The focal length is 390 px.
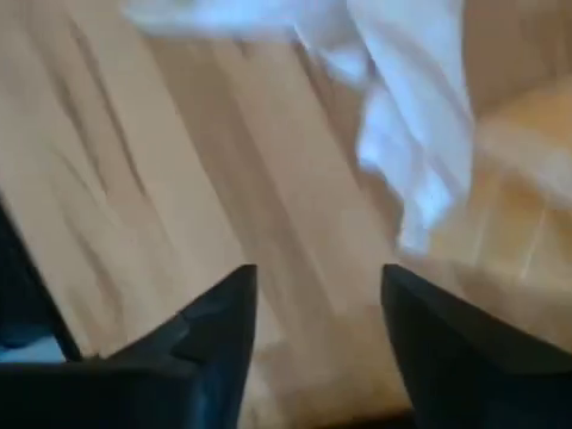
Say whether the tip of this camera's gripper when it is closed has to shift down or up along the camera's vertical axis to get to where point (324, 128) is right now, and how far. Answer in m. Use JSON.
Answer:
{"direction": "up", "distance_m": 0.077}

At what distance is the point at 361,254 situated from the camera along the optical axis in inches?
10.70

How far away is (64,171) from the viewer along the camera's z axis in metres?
0.316

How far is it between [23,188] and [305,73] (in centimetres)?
25.8

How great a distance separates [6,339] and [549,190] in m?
0.636

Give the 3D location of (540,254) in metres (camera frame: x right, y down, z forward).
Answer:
(0.162, 0.025, 0.244)

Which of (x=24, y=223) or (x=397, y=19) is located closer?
(x=397, y=19)

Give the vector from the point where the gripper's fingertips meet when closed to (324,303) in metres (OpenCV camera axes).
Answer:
(0.017, 0.047, 0.176)

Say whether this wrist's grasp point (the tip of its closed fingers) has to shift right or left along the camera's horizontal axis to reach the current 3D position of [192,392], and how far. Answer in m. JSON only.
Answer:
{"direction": "left", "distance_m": 0.024}

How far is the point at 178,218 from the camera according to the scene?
0.985ft

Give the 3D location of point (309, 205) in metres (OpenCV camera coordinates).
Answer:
(0.016, -0.006, 0.274)

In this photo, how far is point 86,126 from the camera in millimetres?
304

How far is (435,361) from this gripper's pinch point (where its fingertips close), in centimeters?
3.7

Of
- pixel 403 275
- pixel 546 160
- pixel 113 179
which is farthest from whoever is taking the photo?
pixel 113 179

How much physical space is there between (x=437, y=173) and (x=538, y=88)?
0.242 ft

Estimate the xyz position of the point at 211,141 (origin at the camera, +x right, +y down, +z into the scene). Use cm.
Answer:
(-5.4, -5.3, 28.2)

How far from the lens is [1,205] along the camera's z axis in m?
0.334

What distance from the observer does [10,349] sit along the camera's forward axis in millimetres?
535

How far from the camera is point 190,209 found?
0.971 feet

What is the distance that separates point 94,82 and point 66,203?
0.334 ft

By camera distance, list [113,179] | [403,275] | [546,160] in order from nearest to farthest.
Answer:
[403,275] < [546,160] < [113,179]

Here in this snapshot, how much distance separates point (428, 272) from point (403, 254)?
0.021 meters

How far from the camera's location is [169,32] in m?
0.274

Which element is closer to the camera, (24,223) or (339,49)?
(339,49)

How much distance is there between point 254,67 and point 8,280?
446mm

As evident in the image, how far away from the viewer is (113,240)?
31.8 cm
